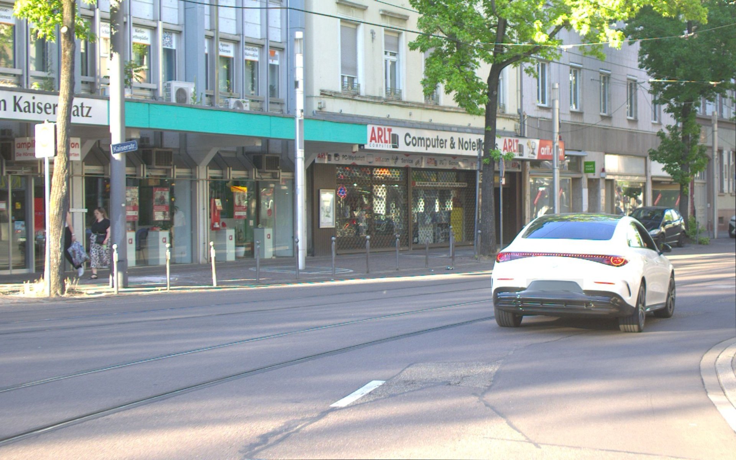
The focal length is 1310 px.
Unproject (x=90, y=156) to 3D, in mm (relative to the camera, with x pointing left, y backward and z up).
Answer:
(6137, -29339, 1527)

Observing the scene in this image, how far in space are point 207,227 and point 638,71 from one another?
31.5 meters

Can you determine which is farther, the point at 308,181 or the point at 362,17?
the point at 362,17

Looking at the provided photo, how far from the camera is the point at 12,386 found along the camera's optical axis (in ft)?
37.2

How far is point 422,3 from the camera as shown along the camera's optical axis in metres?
40.2

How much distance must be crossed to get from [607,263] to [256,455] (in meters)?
7.71

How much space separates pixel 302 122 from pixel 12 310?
1476 centimetres

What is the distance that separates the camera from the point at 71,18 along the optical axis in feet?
83.1

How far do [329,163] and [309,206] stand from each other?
21.4 feet

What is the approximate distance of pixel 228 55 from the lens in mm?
36403

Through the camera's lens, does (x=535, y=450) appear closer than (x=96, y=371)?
Yes

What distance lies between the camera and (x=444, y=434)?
29.7 feet

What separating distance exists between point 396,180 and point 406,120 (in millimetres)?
2123

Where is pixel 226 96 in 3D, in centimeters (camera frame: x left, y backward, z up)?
(383, -3628, 352)

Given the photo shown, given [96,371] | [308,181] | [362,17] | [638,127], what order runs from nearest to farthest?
[96,371] < [308,181] < [362,17] < [638,127]

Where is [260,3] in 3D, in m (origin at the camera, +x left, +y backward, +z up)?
(3.02, -37.89, 6.37)

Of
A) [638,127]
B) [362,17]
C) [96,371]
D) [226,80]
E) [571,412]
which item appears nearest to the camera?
[571,412]

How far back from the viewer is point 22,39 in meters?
30.7

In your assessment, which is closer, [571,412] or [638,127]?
[571,412]

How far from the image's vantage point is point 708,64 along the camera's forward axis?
51.8 meters

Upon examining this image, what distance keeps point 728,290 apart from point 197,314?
10.3 m

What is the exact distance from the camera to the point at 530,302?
15.3 metres

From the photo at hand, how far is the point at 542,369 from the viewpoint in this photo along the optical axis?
12686mm
